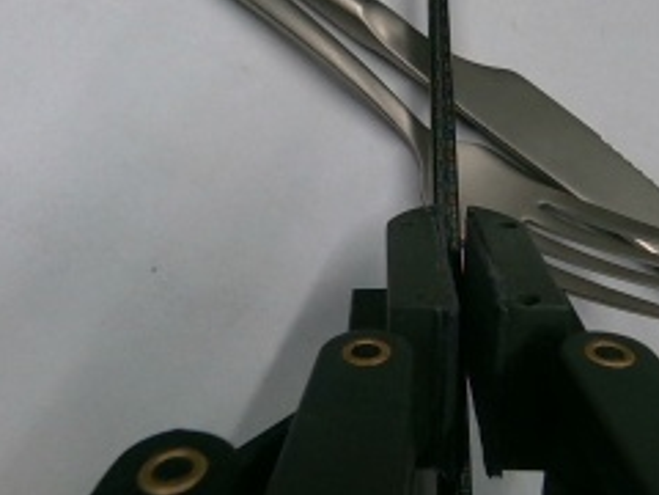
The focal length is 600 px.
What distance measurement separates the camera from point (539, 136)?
0.423 ft

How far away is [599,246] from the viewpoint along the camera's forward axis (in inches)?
4.58

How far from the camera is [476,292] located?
8.6 centimetres

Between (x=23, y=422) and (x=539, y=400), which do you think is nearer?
(x=539, y=400)

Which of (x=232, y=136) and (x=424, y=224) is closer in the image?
(x=424, y=224)

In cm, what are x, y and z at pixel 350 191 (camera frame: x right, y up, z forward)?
(0.5, 1.2, 12.7)

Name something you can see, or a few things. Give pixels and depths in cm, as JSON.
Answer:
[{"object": "black chopstick", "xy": [440, 42], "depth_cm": 13.4}]

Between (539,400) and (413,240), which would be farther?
(413,240)

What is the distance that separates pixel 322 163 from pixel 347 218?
0.014 metres

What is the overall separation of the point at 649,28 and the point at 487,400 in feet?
0.415

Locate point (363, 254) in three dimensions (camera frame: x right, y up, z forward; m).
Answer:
(0.007, -0.001, 0.121)

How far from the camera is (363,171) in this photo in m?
0.129

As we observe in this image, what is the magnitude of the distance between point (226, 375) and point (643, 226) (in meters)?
0.088

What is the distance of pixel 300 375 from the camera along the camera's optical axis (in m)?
0.111

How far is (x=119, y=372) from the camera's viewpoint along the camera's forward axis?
110 mm

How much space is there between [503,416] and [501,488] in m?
0.023

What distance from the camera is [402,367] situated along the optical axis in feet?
0.217

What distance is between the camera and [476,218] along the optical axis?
9.8 centimetres
